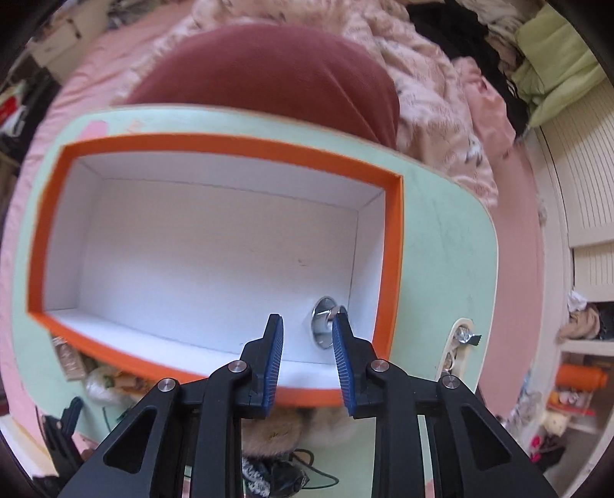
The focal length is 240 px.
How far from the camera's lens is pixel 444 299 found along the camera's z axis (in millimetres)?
181

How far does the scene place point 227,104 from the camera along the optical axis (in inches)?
6.40

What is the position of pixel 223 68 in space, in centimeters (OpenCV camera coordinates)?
(-7.5, -17.3, 15.0)

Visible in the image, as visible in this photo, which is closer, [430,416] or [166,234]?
[430,416]

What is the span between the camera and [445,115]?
260 millimetres

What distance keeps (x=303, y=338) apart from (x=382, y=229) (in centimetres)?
8.7

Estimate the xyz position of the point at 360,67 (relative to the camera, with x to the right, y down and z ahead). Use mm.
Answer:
(51, -183, 164)

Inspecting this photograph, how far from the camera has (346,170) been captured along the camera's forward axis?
120 millimetres

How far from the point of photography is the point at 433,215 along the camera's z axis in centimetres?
18.7

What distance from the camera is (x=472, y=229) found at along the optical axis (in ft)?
0.636

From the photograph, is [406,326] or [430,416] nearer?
[430,416]

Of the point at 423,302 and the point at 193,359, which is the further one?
the point at 423,302

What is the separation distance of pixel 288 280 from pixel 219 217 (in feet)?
0.214

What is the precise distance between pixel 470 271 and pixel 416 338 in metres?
0.087

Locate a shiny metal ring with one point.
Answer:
(321, 326)

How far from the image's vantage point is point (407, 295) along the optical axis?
17.5cm

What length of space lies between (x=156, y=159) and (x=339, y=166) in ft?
0.374

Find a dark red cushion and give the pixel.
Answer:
(269,77)

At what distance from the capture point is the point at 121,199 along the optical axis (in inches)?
5.62
